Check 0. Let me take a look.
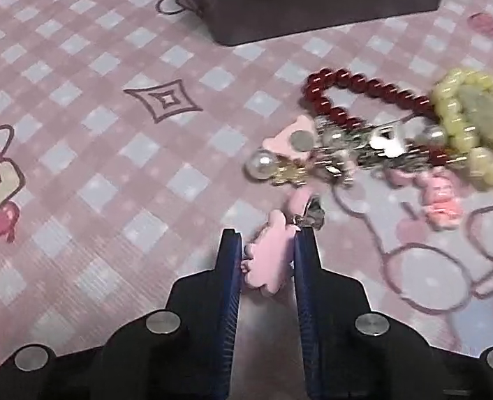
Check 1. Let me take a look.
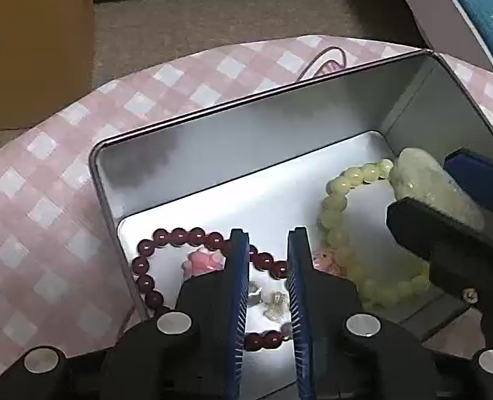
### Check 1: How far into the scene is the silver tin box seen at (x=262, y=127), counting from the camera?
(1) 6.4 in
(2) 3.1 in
1

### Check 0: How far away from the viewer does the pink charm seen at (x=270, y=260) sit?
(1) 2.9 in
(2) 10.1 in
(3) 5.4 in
3

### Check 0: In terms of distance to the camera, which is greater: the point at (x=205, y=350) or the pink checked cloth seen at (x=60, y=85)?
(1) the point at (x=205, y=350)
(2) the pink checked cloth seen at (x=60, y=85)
2

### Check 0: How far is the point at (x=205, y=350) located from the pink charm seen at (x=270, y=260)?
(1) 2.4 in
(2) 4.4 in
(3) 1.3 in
1

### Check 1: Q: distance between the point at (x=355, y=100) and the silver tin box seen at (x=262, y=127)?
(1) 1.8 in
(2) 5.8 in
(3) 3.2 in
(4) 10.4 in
1

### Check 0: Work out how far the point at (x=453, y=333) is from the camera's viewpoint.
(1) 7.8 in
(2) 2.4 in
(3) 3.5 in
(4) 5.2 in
4

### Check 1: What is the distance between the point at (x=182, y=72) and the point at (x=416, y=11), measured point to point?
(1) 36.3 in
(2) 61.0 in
1

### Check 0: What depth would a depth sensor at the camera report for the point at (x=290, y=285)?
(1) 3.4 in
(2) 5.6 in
2

